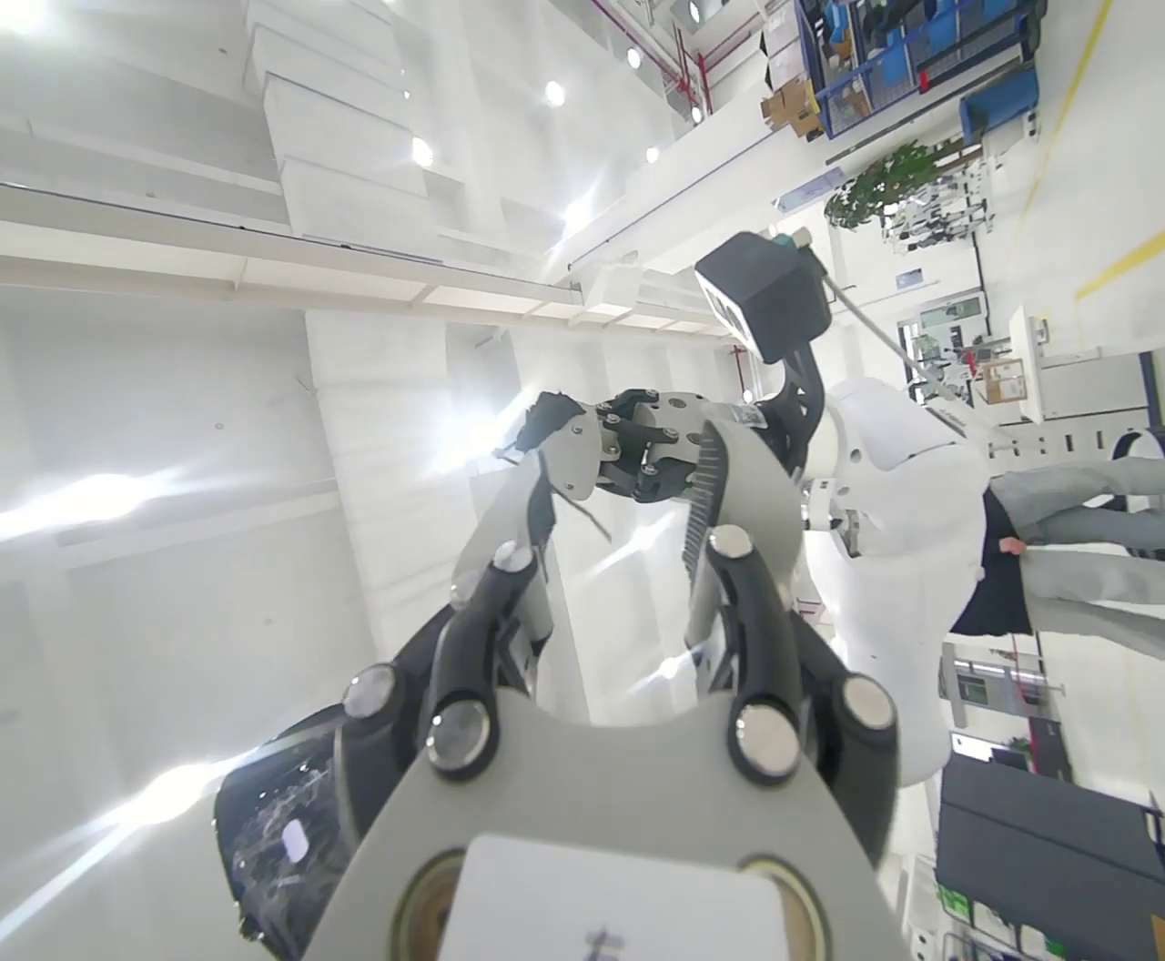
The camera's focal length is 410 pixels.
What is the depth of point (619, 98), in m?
6.270
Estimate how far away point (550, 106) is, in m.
5.813
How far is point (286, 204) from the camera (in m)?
4.048
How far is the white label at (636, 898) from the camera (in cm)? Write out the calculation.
Actual size ≈ 3.7 cm
Edge pixels: (455, 898), (779, 898)
Size in the image = 779 - 455 = 324 px
Distance from the camera = focal length * actual size / size in the image = 410 * 3.7 / 324 = 4.7 cm
